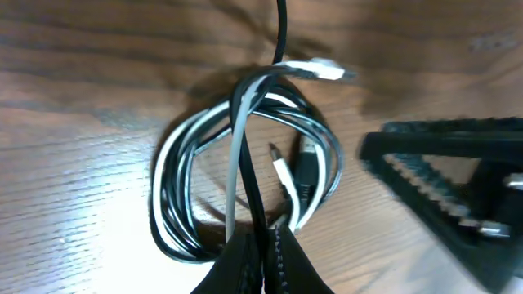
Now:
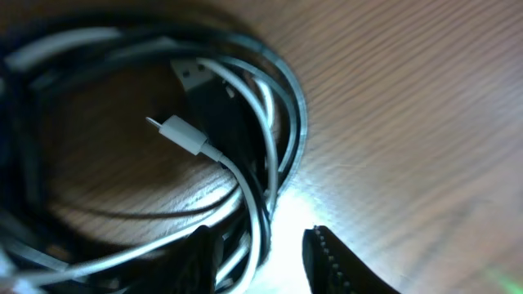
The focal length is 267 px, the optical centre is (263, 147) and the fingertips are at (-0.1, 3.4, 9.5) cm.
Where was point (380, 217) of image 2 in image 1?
[347, 260]
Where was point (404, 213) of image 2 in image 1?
[358, 262]
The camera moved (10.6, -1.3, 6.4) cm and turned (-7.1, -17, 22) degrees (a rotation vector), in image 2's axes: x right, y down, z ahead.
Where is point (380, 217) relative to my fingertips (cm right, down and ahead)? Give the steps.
Match in image 1: (347, 260)
Lens distortion: small
With the camera's turn undone = (347, 260) rotated by (7.1, 17, -22) degrees = (476, 179)
Shift in x = 476 − 380 = 96 px
Pixels from centre = 476 − 263 = 213 px
Depth = (focal length × move right − pixels from centre × move ahead) / shift = (267 × 10.6 − 213 × 6.4) / 96 = (2830.2 − 1363.2) / 96 = 1467 / 96 = 15.3 cm
Right of the camera = (x − centre x) × depth / focal length = (380 − 263) × 15.3 / 267 = 6.7 cm
Down from the camera = (y − centre y) × depth / focal length = (217 − 147) × 15.3 / 267 = 4.0 cm
From the fingertips = (right, down, depth) − fingertips = (6.7, 4.0, 15.3) − (-0.1, 3.4, 9.5) = (6.8, 0.6, 5.8) cm
Between the fingers? no
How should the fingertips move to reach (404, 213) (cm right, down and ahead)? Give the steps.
Match in image 1: (358, 262)
Lens distortion: small
With the camera's turn undone = (358, 262) rotated by (7.1, 17, -22) degrees = (492, 177)
Shift in x = 492 − 404 = 88 px
Pixels from centre = 492 − 263 = 229 px
Depth = (focal length × move right − pixels from centre × move ahead) / shift = (267 × 10.6 − 229 × 6.4) / 88 = (2830.2 − 1465.6) / 88 = 1364.6 / 88 = 15.5 cm
Right of the camera = (x − centre x) × depth / focal length = (404 − 263) × 15.5 / 267 = 8.2 cm
Down from the camera = (y − centre y) × depth / focal length = (213 − 147) × 15.5 / 267 = 3.8 cm
From the fingertips = (right, down, depth) − fingertips = (8.2, 3.8, 15.5) − (-0.1, 3.4, 9.5) = (8.3, 0.4, 6.0) cm
Between the fingers? no
